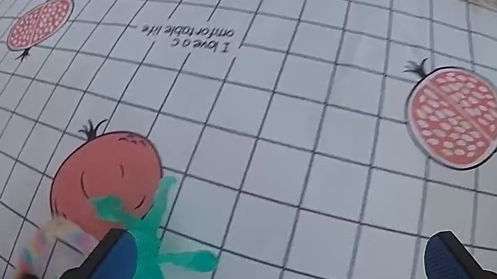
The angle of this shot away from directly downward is 28 degrees.
